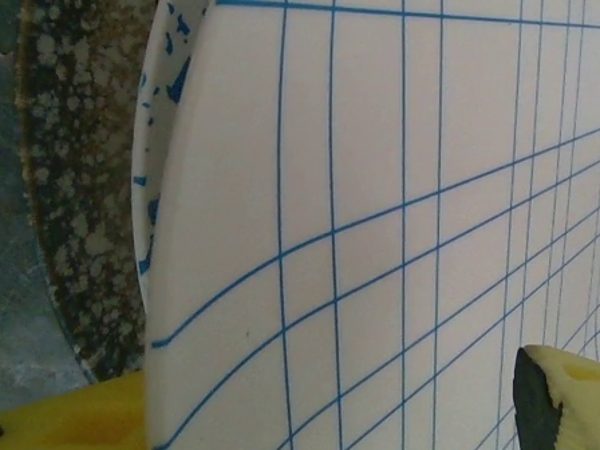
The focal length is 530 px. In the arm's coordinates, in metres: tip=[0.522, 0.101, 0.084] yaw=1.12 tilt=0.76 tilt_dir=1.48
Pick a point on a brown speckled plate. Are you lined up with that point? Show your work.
Brown speckled plate: at (81, 126)
Going straight down, the gripper lands at: (274, 311)
Offset right in the image ~ -0.032 m
Offset up in the image ~ 0.043 m
Image right, in the arm's axes = (cos(yaw), sin(yaw)) = (cos(1.12), sin(1.12)) = (0.436, 0.900)
Image up, in the arm's axes = (-sin(yaw), cos(yaw)) = (-0.900, 0.436)
Move = offset right * image right + offset up * image up = -0.032 * (0.436, 0.900) + 0.043 * (-0.900, 0.436) = (-0.053, -0.010) m
Goal = tip + move = (0.522, 0.101) + (-0.053, -0.010) = (0.469, 0.091) m
Length of the move = sqrt((-0.053)**2 + (-0.010)**2) = 0.054 m
Lined up (within 0.02 m)? 0.054 >= 0.02, so no
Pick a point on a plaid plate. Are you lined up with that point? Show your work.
Plaid plate: at (482, 126)
Going straight down, the gripper lands at: (274, 311)
Offset right in the image ~ 0.072 m
Offset up in the image ~ 0.036 m
Image right, in the arm's axes = (cos(yaw), sin(yaw)) = (cos(1.12), sin(1.12)) = (0.436, 0.900)
Image up, in the arm's axes = (-sin(yaw), cos(yaw)) = (-0.900, 0.436)
Move = offset right * image right + offset up * image up = 0.072 * (0.436, 0.900) + 0.036 * (-0.900, 0.436) = (-0.001, 0.080) m
Goal = tip + move = (0.522, 0.101) + (-0.001, 0.080) = (0.521, 0.181) m
Length of the move = sqrt((-0.001)**2 + 0.080**2) = 0.080 m
Lined up (within 0.02 m)? 0.080 >= 0.02, so no
